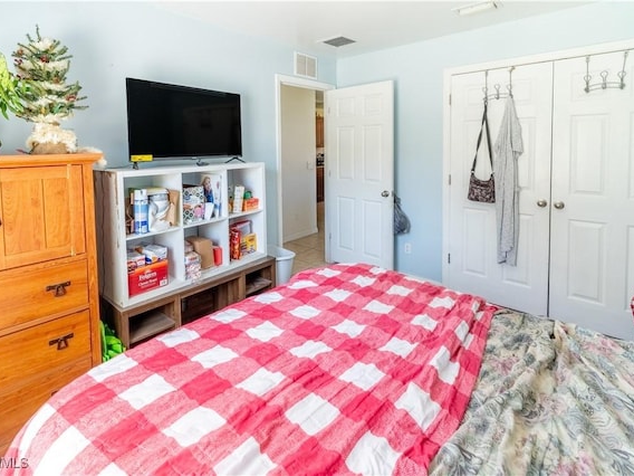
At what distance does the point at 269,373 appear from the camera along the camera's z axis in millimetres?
1333

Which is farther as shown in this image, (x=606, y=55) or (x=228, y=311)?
(x=606, y=55)

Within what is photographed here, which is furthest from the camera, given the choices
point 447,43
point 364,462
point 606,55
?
point 447,43

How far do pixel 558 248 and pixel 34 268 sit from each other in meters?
3.38

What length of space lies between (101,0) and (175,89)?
0.65 metres

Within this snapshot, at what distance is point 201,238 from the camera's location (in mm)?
2938

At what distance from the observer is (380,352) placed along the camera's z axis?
4.86 ft

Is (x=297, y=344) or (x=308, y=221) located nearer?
(x=297, y=344)

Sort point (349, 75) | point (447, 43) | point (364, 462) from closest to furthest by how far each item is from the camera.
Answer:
1. point (364, 462)
2. point (447, 43)
3. point (349, 75)

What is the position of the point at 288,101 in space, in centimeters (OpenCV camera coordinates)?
(-38, -181, 558)

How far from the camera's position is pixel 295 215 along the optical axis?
5.98m

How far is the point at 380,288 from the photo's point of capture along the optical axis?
82.6 inches

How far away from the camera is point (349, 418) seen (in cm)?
113

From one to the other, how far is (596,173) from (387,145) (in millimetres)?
1677

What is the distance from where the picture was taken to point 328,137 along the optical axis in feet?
14.8

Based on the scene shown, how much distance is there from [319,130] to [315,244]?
3.08 m

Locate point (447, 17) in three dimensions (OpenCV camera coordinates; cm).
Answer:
(97, -164, 316)

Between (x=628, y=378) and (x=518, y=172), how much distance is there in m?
2.32

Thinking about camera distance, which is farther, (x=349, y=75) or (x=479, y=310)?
(x=349, y=75)

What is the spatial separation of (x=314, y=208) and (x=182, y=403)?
5276 millimetres

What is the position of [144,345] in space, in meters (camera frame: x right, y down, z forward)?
(-0.62, 0.39, 1.51)

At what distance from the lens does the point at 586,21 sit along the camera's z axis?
9.74 ft

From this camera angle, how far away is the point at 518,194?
336 cm
